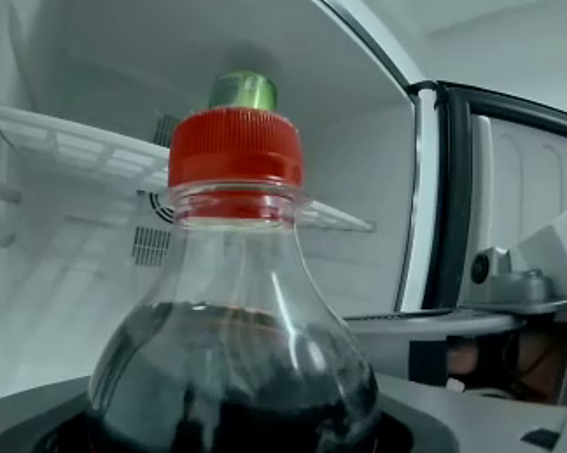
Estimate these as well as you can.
[request] What's the distance to the red cap seen at (233, 153) from the camera position?
(A) 13.5 centimetres
(B) 5.5 centimetres
(C) 8.6 centimetres
[reply] (C) 8.6 centimetres
[request] Find the depth of point (415, 167).
(A) 15.3 centimetres
(B) 7.9 centimetres
(C) 56.9 centimetres
(D) 29.5 centimetres
[reply] (D) 29.5 centimetres
[request] Can you see whether point (53, 135) or the cola bottle seen at (230, 403) is farther from the camera?
(A) point (53, 135)
(B) the cola bottle seen at (230, 403)
[reply] (A) point (53, 135)
[request] If I drew a straight line from the cola bottle seen at (230, 403) to the red cap seen at (233, 153), how long would it be?
(A) 4.3 centimetres
(B) 13.9 centimetres
(C) 7.8 centimetres
[reply] (C) 7.8 centimetres
[request] Using depth, how far is point (375, 264) from point (111, 431)?
(A) 19.3 centimetres
(B) 29.4 centimetres
(C) 68.4 centimetres
(D) 44.9 centimetres
[reply] (B) 29.4 centimetres
